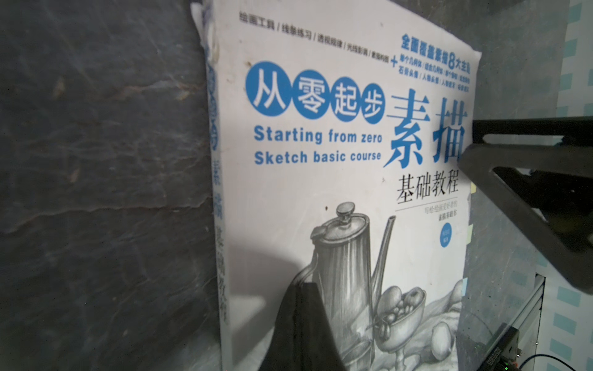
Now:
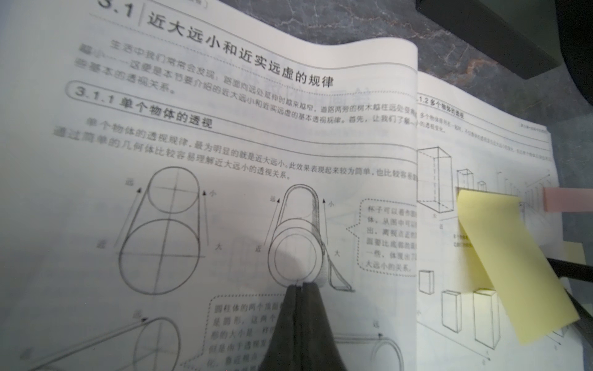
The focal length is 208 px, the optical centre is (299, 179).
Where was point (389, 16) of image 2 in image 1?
out of view
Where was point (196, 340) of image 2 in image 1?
out of view
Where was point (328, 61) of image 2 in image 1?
out of view
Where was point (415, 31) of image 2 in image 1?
out of view
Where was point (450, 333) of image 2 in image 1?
hidden
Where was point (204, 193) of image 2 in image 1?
out of view
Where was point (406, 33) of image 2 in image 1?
out of view
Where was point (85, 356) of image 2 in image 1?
out of view
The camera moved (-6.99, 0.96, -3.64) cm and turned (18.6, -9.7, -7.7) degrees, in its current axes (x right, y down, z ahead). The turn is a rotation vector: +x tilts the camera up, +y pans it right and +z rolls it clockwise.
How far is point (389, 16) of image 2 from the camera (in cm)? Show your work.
Match in image 1: out of view, so can't triangulate
Depth by eye: about 15.2 cm
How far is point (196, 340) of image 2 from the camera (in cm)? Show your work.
Match in image 1: out of view, so can't triangulate
Depth by eye: about 8.0 cm
